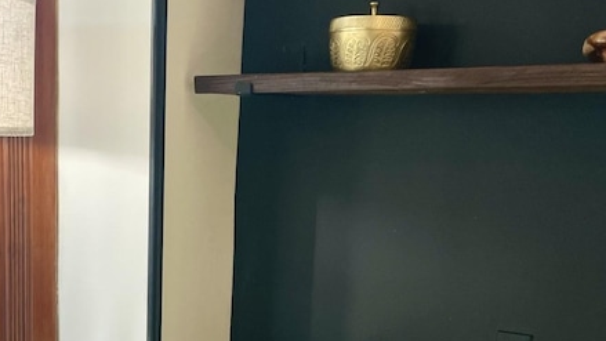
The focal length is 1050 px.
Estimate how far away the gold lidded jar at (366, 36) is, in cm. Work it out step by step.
Edge pixels: (328, 36), (414, 36)
True size ≈ 17.1 cm
Apparent size = 414 − 328 = 86 px
Depth = focal length × true size / apparent size = 1050 × 17.1 / 86 = 208.8 cm
